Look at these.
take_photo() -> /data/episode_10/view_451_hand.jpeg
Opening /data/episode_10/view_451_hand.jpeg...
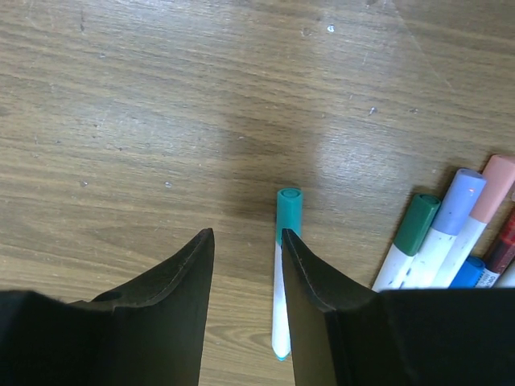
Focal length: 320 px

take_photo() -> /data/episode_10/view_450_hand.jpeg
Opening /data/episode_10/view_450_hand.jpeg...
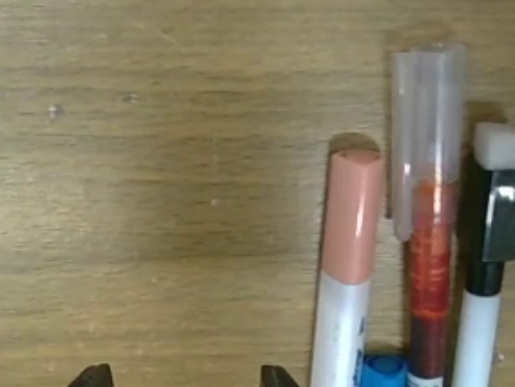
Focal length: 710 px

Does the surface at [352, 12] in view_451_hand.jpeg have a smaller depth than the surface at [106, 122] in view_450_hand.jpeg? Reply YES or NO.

YES

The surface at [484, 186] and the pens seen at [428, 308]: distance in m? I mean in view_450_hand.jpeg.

0.034 meters

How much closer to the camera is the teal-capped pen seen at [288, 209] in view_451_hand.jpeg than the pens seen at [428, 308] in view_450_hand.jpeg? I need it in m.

0.025 meters

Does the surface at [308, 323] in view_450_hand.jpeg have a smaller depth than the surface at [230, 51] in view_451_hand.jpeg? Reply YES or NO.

NO

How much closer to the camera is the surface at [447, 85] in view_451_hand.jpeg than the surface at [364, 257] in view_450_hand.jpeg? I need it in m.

0.041 meters

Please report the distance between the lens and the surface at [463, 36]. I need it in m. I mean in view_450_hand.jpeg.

0.167 meters

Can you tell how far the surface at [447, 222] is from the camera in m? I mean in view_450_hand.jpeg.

0.172 meters

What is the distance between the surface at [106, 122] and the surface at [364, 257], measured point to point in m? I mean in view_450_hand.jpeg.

0.069 meters

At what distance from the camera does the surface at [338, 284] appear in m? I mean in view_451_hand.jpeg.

0.082 meters

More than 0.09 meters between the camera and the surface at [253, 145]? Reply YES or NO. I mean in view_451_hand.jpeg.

YES

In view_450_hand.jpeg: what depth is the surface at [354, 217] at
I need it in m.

0.169 meters

